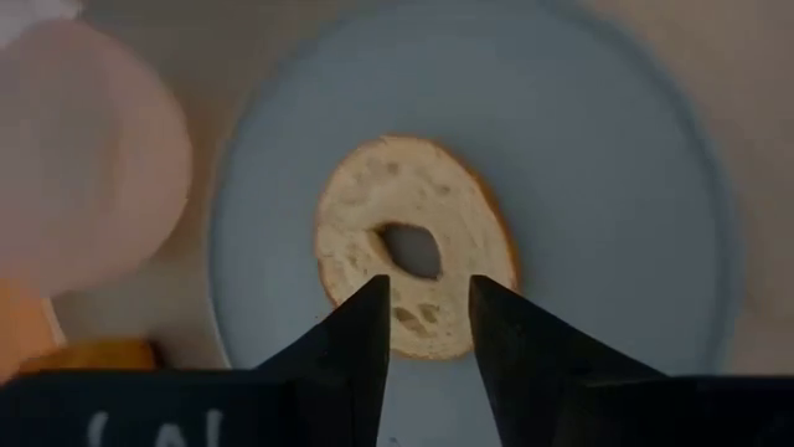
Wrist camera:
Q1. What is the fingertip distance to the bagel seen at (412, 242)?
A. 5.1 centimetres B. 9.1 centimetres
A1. B

